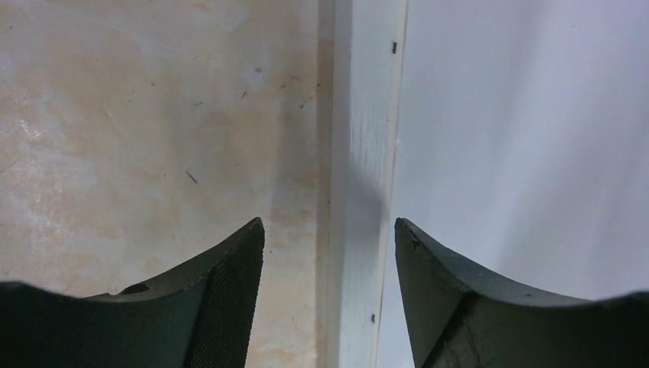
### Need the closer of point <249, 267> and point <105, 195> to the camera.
Point <249, 267>.

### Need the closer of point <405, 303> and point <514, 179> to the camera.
Point <405, 303>.

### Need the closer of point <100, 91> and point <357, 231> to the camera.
Point <100, 91>.

